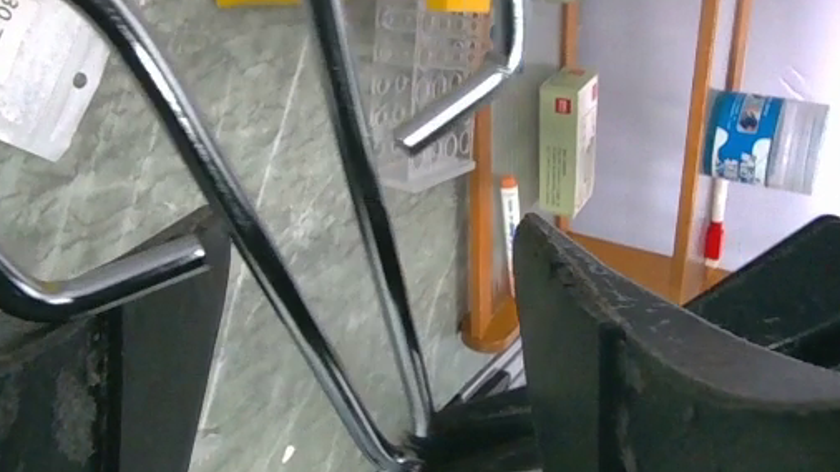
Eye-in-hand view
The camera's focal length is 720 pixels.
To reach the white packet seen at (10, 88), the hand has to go left.
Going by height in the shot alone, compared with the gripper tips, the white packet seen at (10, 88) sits higher.
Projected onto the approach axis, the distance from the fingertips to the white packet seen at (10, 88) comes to 7.8 centimeters.
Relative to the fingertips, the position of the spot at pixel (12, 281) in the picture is lower.
